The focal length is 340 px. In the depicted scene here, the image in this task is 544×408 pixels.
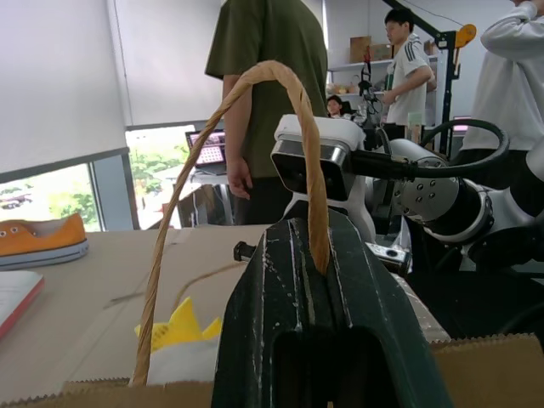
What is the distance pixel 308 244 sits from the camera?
2.77 inches

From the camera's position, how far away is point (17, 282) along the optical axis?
1.468ft

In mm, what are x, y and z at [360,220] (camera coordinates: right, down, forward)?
(58, 10, 222)

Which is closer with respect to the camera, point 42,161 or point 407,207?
point 407,207

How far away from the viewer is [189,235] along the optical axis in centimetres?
67.8

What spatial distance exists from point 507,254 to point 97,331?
1.489 ft

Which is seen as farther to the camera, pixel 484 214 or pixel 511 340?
pixel 484 214

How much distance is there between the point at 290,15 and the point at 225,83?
27.4cm

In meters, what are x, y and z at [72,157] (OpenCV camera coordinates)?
(-0.662, -0.159, 1.103)

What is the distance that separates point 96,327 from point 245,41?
79.9cm

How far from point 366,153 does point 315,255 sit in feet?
0.476

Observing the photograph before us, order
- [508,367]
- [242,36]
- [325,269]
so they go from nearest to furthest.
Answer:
[325,269] → [508,367] → [242,36]

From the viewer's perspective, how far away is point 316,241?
0.068 meters

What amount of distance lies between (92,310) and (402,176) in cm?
41.9

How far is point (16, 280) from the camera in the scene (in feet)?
1.479

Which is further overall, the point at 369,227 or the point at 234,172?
the point at 234,172

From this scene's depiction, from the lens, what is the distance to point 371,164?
197 mm

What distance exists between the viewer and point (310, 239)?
6.9 centimetres

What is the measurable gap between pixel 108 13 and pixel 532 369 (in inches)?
62.39

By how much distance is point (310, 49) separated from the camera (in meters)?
1.012

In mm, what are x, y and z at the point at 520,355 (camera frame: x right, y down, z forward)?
(71, 43, 95)

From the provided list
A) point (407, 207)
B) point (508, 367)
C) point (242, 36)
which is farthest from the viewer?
point (242, 36)

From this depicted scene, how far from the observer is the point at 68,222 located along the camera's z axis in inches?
23.76
